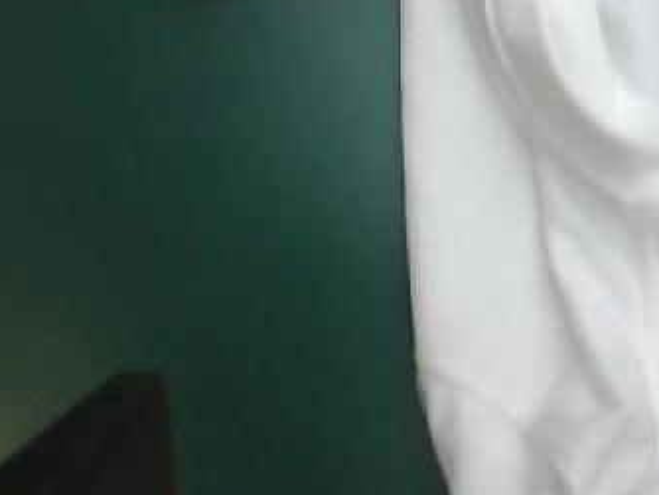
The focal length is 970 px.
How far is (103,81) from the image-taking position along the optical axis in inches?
12.59

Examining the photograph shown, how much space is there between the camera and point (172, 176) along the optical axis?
1.045 ft

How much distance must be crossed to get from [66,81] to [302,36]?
0.076 metres

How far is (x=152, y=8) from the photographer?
12.59 inches

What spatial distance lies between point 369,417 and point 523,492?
0.053 m

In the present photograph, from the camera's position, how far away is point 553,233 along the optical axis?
0.988 feet

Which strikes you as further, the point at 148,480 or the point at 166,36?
the point at 166,36

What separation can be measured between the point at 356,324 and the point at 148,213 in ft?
0.245

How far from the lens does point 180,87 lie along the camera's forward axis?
0.318 metres

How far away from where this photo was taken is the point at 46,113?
32.0cm

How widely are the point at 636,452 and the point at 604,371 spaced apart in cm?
2.6

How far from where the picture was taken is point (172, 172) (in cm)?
31.8

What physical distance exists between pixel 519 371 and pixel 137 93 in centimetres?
15.1

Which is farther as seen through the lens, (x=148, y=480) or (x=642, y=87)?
(x=642, y=87)

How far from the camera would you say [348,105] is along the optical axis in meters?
0.315

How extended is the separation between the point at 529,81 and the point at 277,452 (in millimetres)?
140

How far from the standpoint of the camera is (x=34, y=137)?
1.051 feet

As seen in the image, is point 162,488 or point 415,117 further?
point 415,117

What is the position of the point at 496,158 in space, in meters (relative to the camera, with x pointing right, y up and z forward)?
(0.053, 0.028, 0.306)

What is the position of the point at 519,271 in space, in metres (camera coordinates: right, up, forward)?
(0.060, -0.008, 0.306)

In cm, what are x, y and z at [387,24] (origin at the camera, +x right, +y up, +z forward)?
(1.9, 7.3, 31.4)
